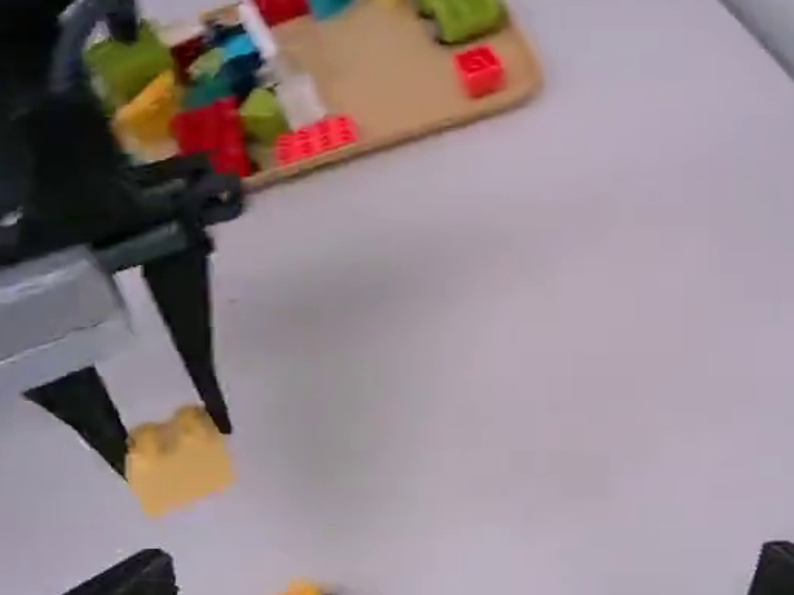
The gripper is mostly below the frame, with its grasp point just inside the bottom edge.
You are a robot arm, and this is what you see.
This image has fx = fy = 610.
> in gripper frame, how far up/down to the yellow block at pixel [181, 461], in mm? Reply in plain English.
The up/down offset of the yellow block at pixel [181, 461] from the tool axis, in the end effector's frame, is 51 millimetres down.
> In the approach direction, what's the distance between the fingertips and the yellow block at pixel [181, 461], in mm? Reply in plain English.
Projected onto the approach axis, the distance from the fingertips to the yellow block at pixel [181, 461] comes to 102 millimetres.
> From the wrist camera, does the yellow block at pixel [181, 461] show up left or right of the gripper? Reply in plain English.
Horizontally, the yellow block at pixel [181, 461] is offset from the gripper to the left.
